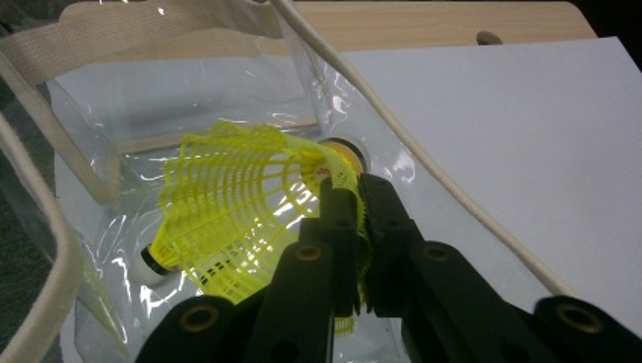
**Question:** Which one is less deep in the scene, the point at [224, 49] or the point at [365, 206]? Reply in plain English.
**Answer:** Of the two, the point at [224, 49] and the point at [365, 206], the one nearest the camera is the point at [365, 206].

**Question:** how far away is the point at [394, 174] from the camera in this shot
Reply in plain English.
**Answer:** The z-distance from the camera to the point at [394, 174] is 0.343 m.

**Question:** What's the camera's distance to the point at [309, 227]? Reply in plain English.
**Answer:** The camera is separated from the point at [309, 227] by 0.090 m.

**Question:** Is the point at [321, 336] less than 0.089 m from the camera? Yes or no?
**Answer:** yes

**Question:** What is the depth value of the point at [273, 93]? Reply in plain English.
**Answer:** The point at [273, 93] has a depth from the camera of 0.337 m.

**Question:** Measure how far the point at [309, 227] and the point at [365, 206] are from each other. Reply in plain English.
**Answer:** Measured point to point, the point at [309, 227] and the point at [365, 206] are 0.018 m apart.

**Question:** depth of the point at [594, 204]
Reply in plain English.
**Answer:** Along the camera's viewing axis, the point at [594, 204] is 0.400 m out.

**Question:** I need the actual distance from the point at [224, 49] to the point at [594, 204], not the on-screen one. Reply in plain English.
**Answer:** Going straight from the point at [224, 49] to the point at [594, 204] covers 0.473 m.

